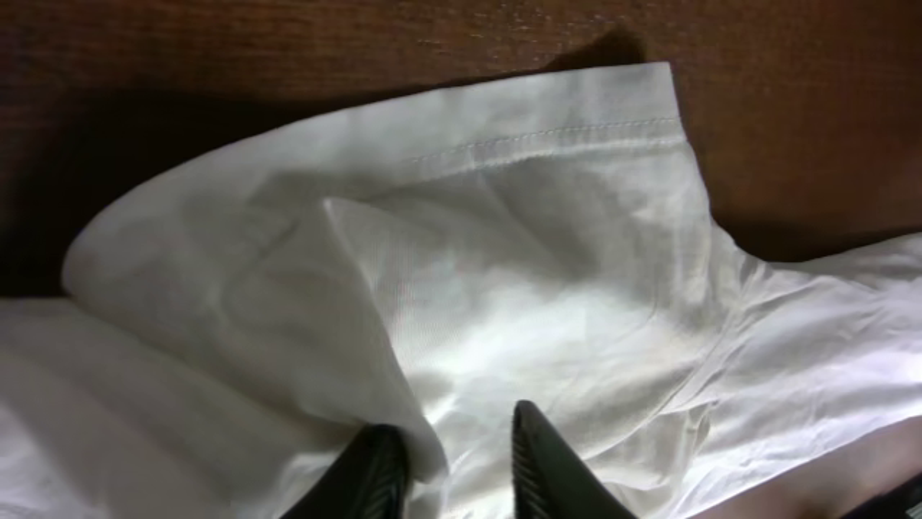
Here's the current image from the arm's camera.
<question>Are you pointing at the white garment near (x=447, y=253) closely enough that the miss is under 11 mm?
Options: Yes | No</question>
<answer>No</answer>
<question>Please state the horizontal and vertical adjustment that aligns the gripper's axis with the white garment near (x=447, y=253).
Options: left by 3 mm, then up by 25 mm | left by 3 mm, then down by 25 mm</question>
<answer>left by 3 mm, then up by 25 mm</answer>
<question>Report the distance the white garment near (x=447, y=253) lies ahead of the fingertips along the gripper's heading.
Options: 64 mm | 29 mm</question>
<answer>29 mm</answer>
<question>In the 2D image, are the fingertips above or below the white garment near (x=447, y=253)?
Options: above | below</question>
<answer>below</answer>
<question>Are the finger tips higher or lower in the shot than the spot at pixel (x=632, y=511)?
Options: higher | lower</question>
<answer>higher</answer>
